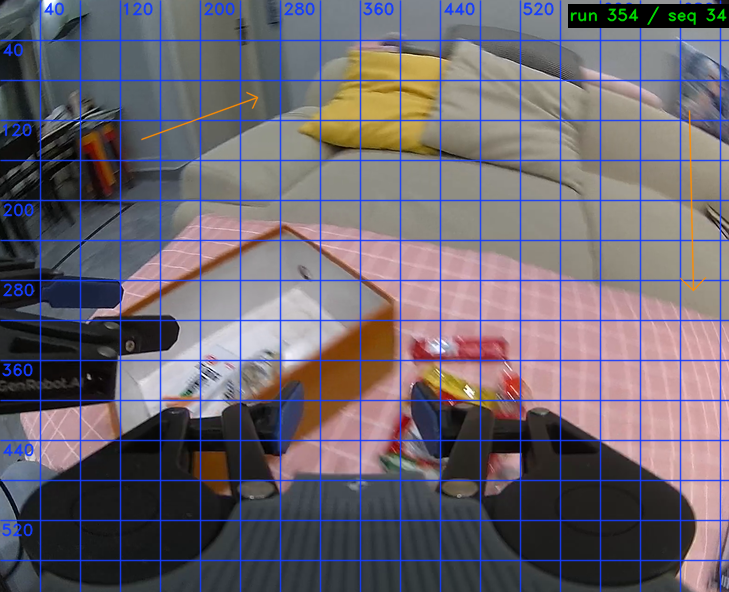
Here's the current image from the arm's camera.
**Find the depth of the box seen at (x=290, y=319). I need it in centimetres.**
Around 47.7 centimeters.

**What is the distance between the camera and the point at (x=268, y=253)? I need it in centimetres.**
Around 45.7 centimeters.

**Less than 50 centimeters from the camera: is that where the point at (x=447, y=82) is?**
No.

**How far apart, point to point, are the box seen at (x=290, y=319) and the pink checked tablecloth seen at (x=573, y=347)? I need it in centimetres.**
Around 39.7 centimeters.

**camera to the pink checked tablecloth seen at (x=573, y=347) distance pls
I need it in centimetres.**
Around 41.1 centimeters.

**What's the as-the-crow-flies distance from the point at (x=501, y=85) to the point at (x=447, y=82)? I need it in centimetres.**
Around 15.6 centimeters.

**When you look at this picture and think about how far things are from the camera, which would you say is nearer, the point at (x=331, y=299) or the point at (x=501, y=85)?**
The point at (x=331, y=299).

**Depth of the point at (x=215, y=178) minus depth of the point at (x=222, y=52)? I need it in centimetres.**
Around -118.1 centimeters.

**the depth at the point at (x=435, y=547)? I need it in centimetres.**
Around 4.0 centimeters.

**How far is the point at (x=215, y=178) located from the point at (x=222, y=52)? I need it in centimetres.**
Around 205.2 centimeters.

